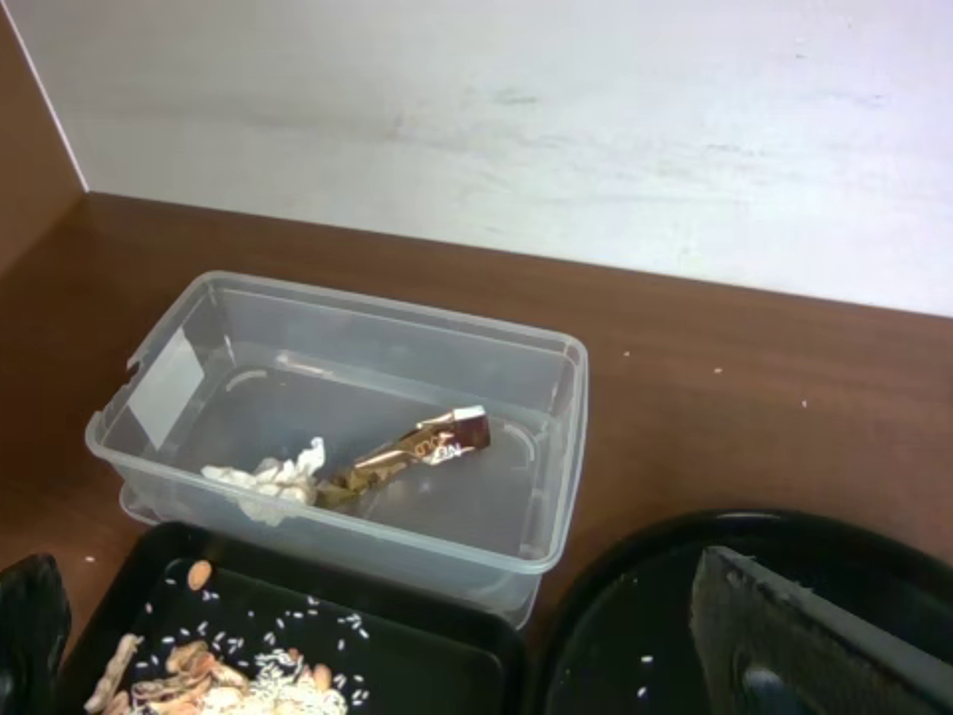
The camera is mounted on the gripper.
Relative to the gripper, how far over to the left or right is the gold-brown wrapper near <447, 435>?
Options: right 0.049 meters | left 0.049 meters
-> right 0.049 meters
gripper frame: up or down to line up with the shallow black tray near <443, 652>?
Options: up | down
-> down
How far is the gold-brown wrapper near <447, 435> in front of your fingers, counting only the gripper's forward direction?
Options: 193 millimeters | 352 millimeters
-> 352 millimeters
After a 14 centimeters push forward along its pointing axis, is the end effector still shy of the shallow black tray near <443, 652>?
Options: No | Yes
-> Yes
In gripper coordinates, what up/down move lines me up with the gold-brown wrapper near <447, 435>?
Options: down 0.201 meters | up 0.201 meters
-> down 0.201 meters
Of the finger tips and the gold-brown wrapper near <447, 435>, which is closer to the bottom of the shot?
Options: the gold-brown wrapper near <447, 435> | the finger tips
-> the finger tips
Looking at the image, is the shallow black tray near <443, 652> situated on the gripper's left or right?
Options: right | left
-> right
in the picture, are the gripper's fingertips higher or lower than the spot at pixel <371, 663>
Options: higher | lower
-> higher
